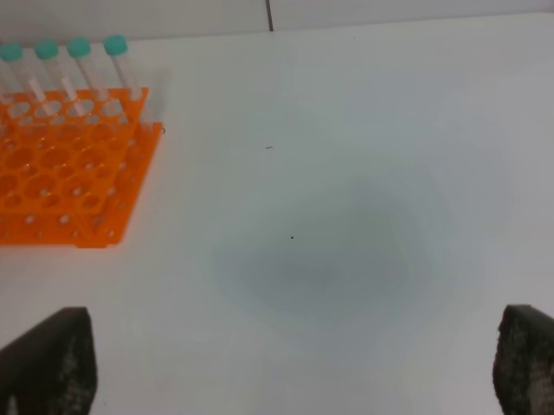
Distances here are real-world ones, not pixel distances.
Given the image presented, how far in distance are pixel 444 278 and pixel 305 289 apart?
0.11m

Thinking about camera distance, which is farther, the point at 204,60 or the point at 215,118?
the point at 204,60

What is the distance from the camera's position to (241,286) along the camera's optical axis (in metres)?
0.44

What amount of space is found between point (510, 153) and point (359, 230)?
0.17m

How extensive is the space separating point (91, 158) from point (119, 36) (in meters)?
0.12

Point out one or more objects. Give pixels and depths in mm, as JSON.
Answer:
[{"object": "bare white table", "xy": [347, 217], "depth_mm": 478}]

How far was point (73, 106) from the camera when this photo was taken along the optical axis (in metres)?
0.54

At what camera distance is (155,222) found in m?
0.50

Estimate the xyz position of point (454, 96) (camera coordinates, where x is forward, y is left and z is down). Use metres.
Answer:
(0.572, -0.195, -0.125)

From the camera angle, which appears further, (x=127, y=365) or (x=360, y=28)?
(x=360, y=28)

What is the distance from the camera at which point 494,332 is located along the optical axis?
1.280ft

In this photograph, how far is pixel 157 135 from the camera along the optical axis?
0.58 m

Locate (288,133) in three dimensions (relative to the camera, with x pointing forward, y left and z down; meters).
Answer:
(0.564, -0.015, -0.084)

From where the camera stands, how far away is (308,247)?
18.13 inches

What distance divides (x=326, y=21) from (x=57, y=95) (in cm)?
35.1

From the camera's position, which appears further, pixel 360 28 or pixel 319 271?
pixel 360 28

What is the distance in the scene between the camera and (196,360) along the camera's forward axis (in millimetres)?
402

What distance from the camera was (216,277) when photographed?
451 mm
